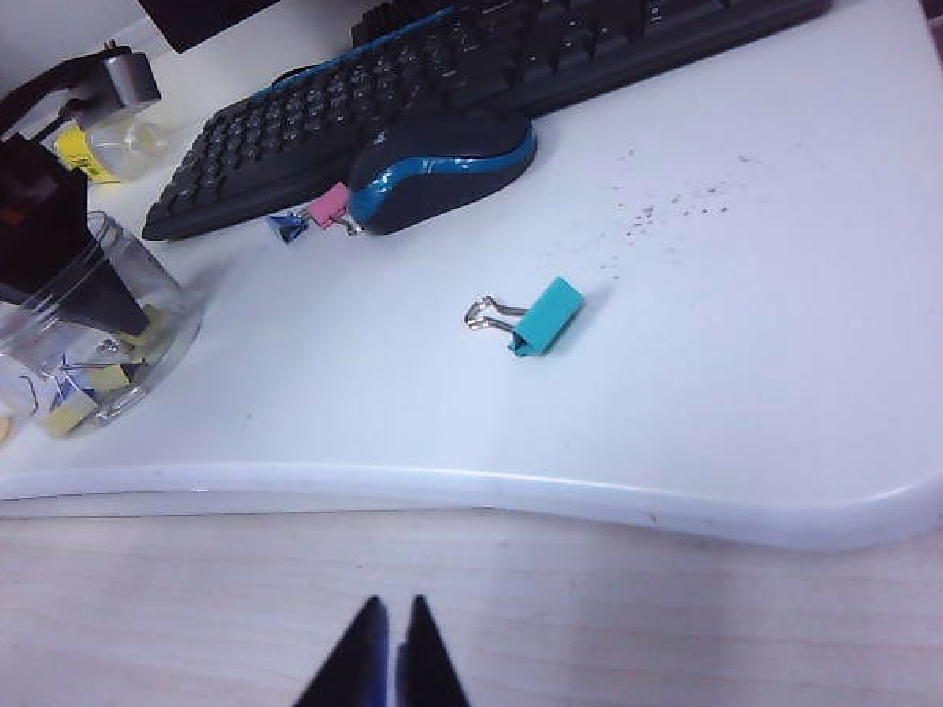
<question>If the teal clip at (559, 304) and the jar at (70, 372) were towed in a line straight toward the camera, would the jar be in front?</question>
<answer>no</answer>
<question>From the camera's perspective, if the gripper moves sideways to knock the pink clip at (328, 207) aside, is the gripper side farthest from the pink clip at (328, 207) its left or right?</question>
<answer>right</answer>
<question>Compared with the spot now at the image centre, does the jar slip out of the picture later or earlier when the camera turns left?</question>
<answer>later</answer>
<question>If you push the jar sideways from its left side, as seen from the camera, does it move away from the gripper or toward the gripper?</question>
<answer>toward the gripper</answer>
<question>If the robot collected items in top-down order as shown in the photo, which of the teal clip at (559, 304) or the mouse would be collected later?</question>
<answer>the teal clip</answer>
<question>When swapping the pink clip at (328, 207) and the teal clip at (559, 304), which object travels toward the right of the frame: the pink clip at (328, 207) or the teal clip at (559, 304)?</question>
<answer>the pink clip</answer>
